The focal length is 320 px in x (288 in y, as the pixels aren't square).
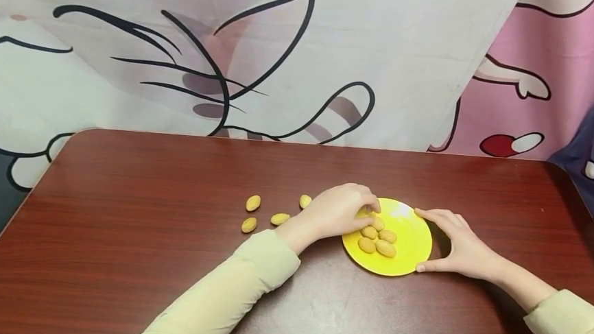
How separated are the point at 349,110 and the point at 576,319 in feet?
1.487

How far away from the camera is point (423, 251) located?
0.494m

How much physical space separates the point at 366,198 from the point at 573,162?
48.0 centimetres

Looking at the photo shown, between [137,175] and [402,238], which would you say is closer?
[402,238]

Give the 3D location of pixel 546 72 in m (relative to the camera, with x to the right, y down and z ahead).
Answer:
(0.387, -0.162, 0.473)

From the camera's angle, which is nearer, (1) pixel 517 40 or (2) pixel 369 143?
(1) pixel 517 40

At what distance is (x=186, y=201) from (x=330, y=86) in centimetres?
33.0

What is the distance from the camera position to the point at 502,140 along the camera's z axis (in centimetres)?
61.0

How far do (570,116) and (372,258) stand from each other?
44.0 cm

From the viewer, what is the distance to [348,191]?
1.512 ft

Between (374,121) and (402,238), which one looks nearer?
(402,238)

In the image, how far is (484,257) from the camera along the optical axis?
43.1 centimetres

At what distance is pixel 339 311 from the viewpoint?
17.62 inches

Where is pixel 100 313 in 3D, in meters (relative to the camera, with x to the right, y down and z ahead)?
(-0.267, 0.222, 0.451)

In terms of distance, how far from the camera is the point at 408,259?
1.597 feet

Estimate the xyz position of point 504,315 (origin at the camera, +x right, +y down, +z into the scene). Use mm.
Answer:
(312, 247, 447)

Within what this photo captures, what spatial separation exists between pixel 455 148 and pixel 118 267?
640mm

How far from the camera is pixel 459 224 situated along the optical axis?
1.613 ft

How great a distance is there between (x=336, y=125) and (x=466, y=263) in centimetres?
34.2

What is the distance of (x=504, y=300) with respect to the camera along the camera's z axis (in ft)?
1.503

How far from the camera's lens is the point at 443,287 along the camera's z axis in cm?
47.3
